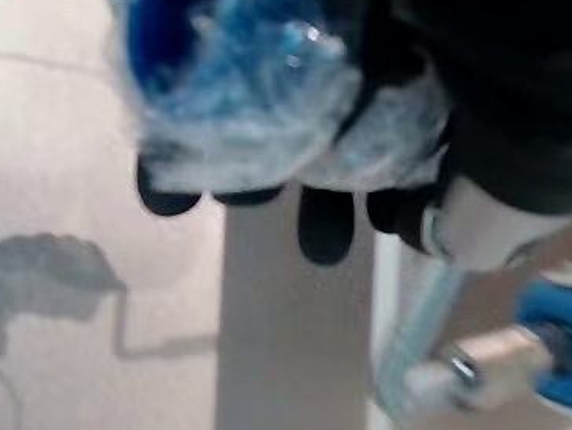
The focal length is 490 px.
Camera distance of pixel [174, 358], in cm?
56.6 cm.
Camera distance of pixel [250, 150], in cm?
8.1 cm.
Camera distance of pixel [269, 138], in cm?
8.0 cm.
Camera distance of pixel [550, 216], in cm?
9.1 cm.
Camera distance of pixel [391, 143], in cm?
9.6 cm.
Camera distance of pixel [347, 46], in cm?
7.9 cm.
